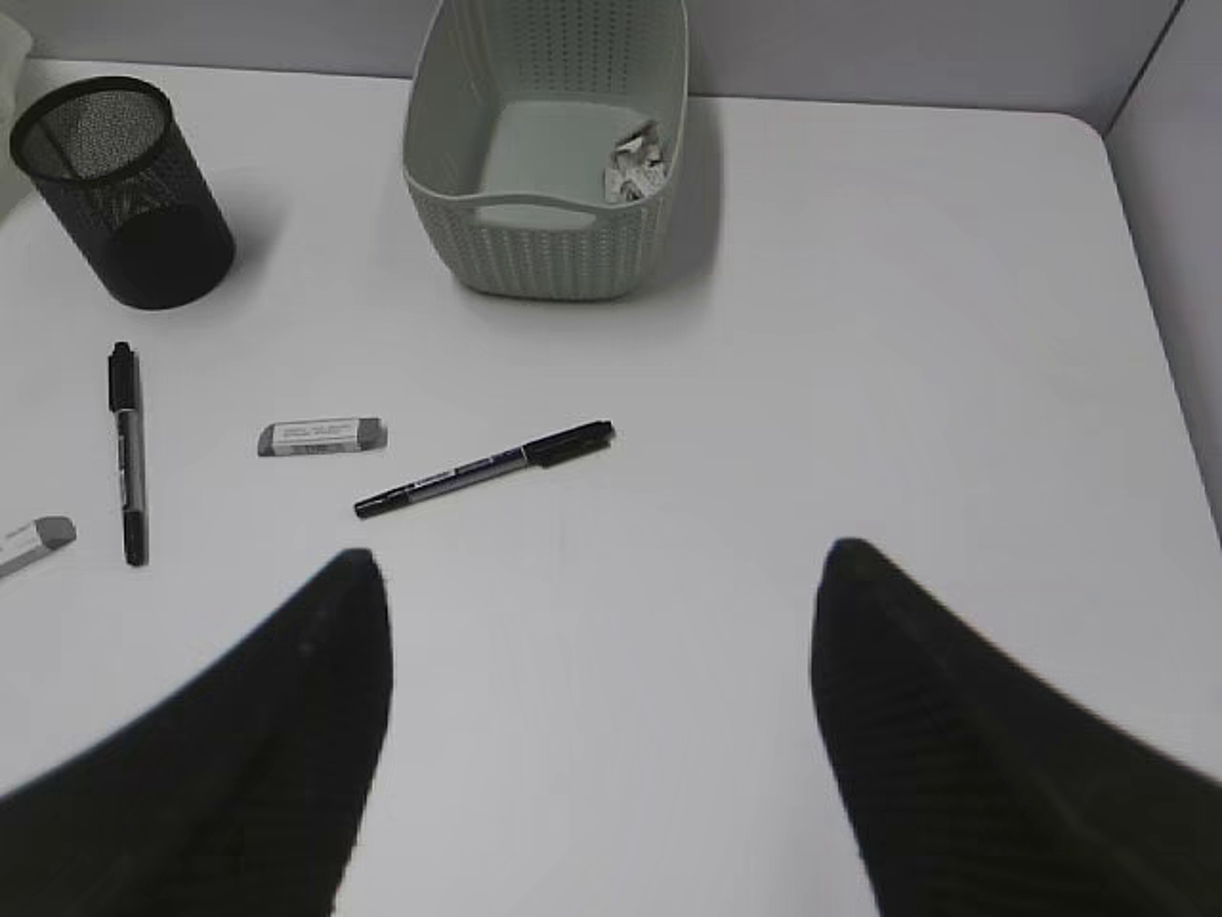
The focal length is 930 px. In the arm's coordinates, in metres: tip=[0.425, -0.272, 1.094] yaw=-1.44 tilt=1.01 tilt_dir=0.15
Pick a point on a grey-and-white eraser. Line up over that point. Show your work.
Grey-and-white eraser: pixel (346, 434)
Spot straight below the gripper: (627, 914)
Error right in the picture ≈ -0.139 m
Error up in the picture ≈ 0.224 m
Picture right, in the arm's axes = (cos(yaw), sin(yaw)) = (cos(-1.44), sin(-1.44)) = (0.130, -0.991)
Picture up, in the arm's axes = (-sin(yaw), cos(yaw)) = (0.991, 0.130)
Move = error right × picture right + error up × picture up = -0.139 × (0.130, -0.991) + 0.224 × (0.991, 0.130) = (0.204, 0.167) m
Goal = tip + move = (0.425, -0.272) + (0.204, 0.167) = (0.629, -0.105) m
Distance to move = √(0.204² + 0.167²) = 0.264 m
Lined up to begin with (within 0.02 m)? 0.264 ≥ 0.02, so no
